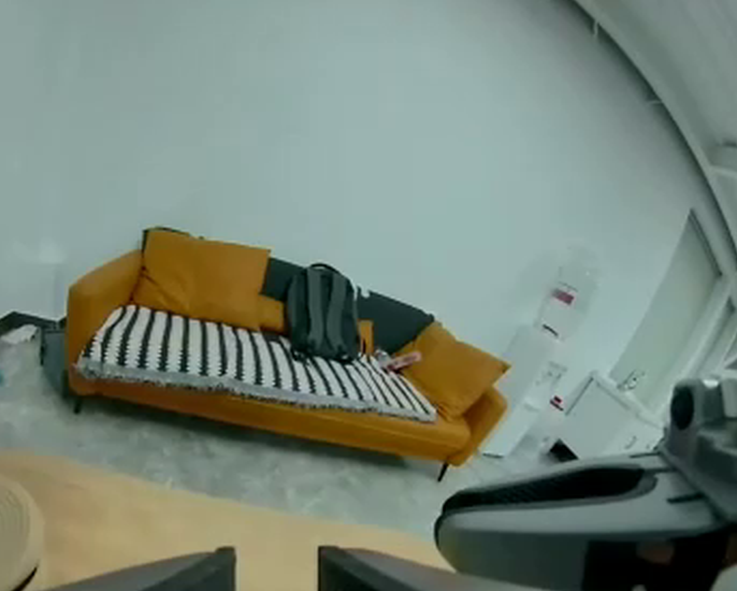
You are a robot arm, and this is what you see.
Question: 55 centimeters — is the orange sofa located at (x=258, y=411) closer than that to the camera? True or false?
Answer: False.

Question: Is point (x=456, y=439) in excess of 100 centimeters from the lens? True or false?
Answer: True.

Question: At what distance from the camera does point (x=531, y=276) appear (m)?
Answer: Approx. 1.936 meters.

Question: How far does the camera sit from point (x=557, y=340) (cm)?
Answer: Approx. 183.5 centimeters.

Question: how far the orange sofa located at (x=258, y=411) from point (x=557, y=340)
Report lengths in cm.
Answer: Approx. 168.7 centimeters.

